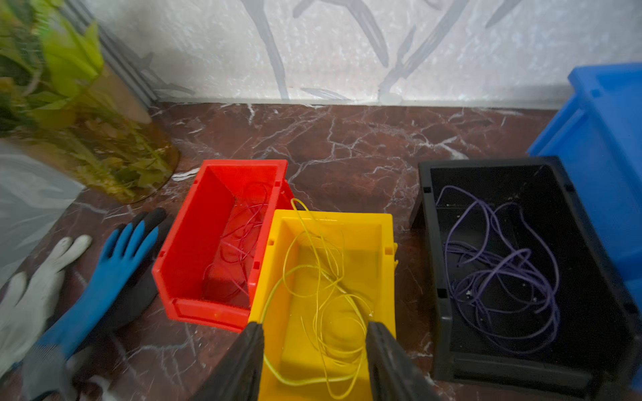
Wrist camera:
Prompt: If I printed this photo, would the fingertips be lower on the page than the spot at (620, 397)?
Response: No

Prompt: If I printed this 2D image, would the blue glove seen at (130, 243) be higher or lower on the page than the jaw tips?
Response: Higher

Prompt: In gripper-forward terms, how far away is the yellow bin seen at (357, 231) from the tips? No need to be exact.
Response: Approx. 13 cm

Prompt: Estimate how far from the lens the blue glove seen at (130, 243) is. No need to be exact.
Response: Approx. 33 cm

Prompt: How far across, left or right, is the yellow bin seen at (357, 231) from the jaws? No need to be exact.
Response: 4 cm to the right

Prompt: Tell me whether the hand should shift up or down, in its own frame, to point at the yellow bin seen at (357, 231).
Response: Down

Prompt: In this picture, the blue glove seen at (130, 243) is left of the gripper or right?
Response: Left

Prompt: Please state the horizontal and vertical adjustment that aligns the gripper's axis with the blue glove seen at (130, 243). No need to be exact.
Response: 27 cm to the left, then 11 cm down

